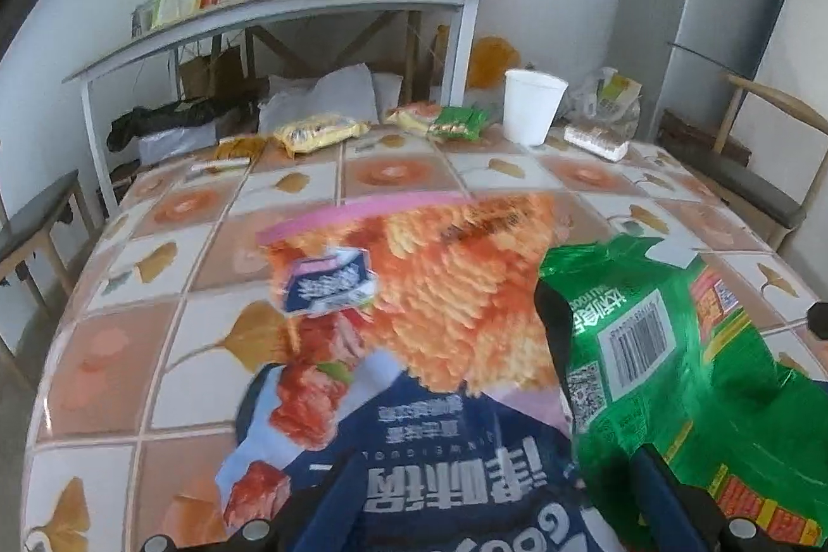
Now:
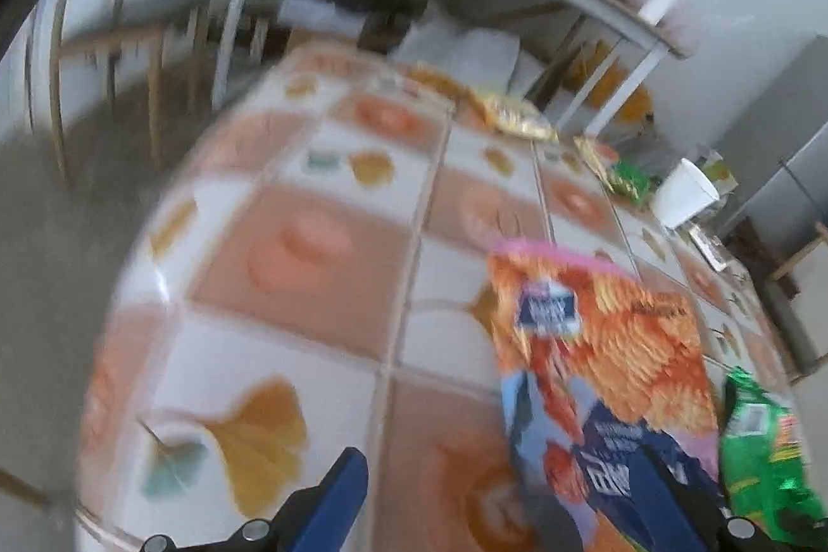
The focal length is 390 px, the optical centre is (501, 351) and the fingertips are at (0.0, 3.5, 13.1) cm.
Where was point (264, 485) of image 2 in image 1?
out of view
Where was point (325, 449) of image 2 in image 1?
[99, 526]
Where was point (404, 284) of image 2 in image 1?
[164, 351]
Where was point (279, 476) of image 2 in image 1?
out of view
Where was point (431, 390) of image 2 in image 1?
[177, 443]
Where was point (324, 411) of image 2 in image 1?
[97, 496]
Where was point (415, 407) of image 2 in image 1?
[161, 466]
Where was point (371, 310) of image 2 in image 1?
[133, 389]
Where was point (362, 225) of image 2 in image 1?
[138, 318]
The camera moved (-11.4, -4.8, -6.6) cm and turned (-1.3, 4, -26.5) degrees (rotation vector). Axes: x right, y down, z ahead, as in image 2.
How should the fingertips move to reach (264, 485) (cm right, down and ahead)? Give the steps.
Same point in image 1: out of view, so can't triangulate
Estimated depth ~ 11.2 cm
Right of the camera ~ -8.3 cm
Down from the camera ~ 4.7 cm
From the fingertips = (right, down, depth) - fingertips = (-8.3, 4.7, 11.2) - (0.0, 3.5, 13.1) = (-8.3, 1.2, -1.9) cm
Between the fingers? no
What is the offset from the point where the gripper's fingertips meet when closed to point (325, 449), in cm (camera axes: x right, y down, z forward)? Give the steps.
Same point in image 1: (99, 526)
Lens distortion: too large to triangulate
Estimated depth ~ 13.1 cm
Right of the camera ~ -6.5 cm
Down from the camera ~ 3.6 cm
From the fingertips = (right, down, depth) - fingertips = (-6.5, 3.6, 13.1) - (0.0, 3.5, 13.1) = (-6.5, 0.1, 0.0) cm
Between the fingers? no
